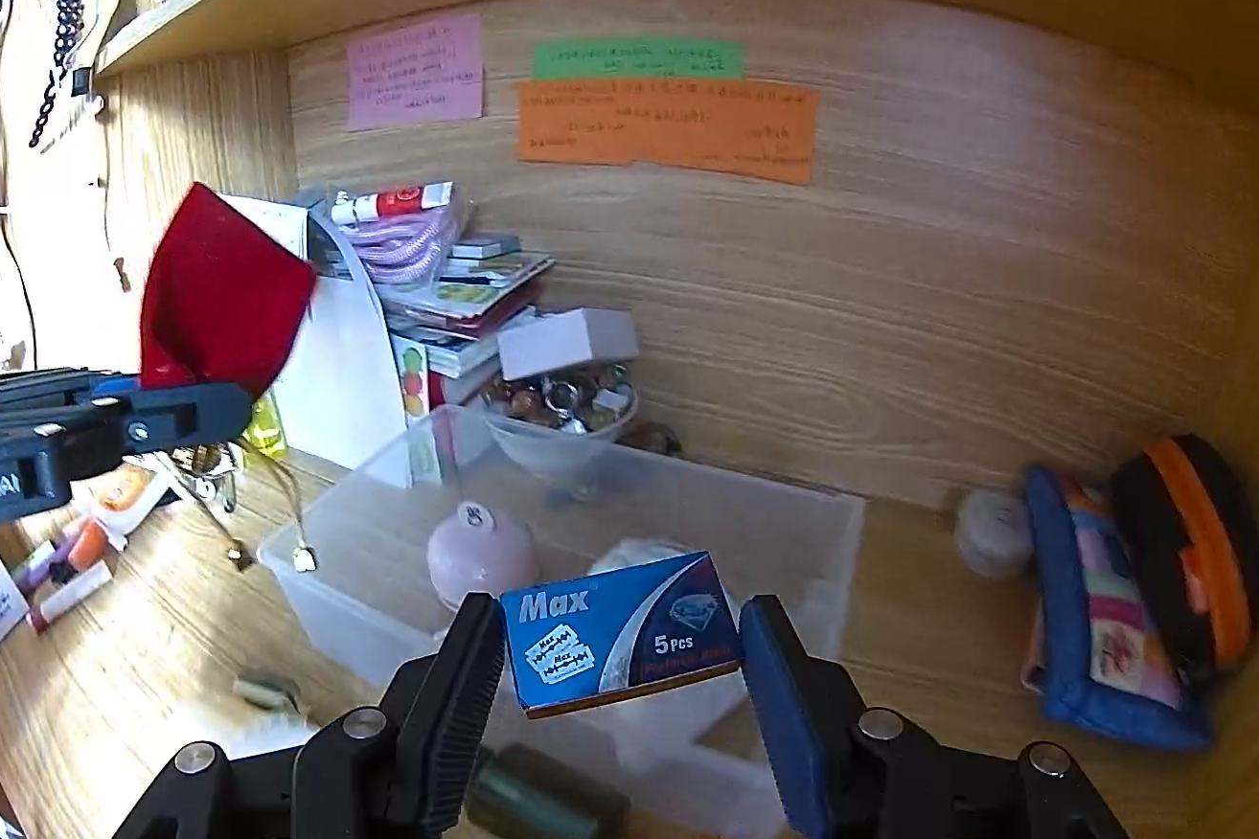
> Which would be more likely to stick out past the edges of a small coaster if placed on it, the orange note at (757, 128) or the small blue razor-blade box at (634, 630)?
The orange note.
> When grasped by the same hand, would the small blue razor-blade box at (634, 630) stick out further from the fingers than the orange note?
No.
